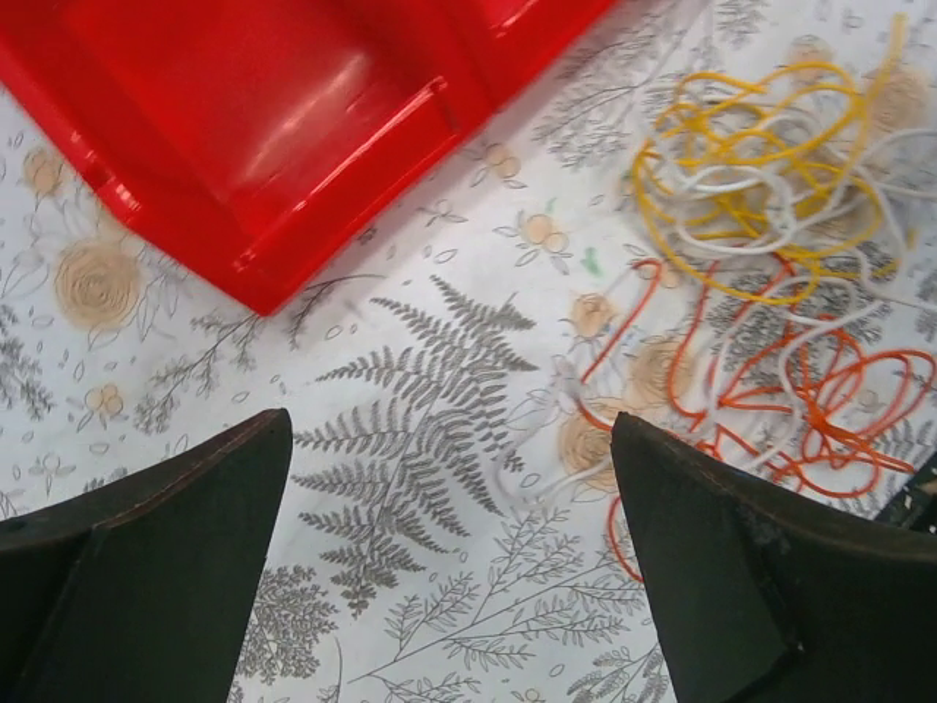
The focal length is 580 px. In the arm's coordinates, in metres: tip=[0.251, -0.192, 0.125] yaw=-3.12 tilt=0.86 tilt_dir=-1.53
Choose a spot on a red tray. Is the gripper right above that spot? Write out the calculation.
Red tray: at (242, 131)
Going straight down, the gripper lands at: (460, 392)
Gap right in the picture: about -0.095 m
Gap up in the picture: about 0.113 m
Picture right, in the arm's axes = (cos(yaw), sin(yaw)) = (cos(-3.12), sin(-3.12)) = (-1.000, -0.022)
Picture up, in the arm's axes = (-sin(yaw), cos(yaw)) = (0.022, -1.000)
Move = gap right * picture right + gap up * picture up = -0.095 * (-1.000, -0.022) + 0.113 * (0.022, -1.000) = (0.097, -0.111) m
Goal = tip + move = (0.251, -0.192) + (0.097, -0.111) = (0.348, -0.303) m
Distance to move = sqrt(0.097^2 + (-0.111)^2) = 0.147 m
Lined up (within 0.02 m)? 0.147 >= 0.02, so no
